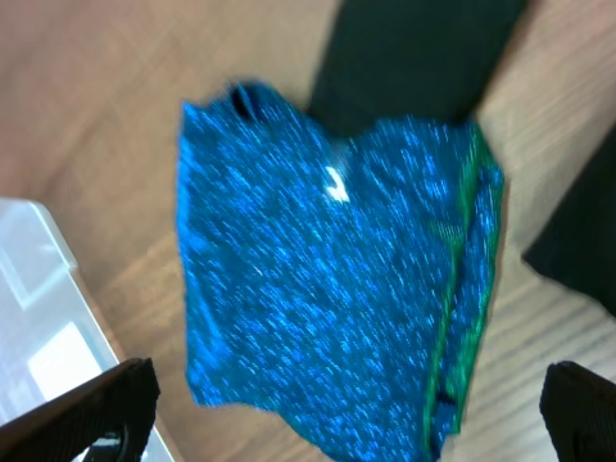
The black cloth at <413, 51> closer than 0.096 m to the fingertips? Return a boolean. false
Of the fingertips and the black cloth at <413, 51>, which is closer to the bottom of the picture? the fingertips
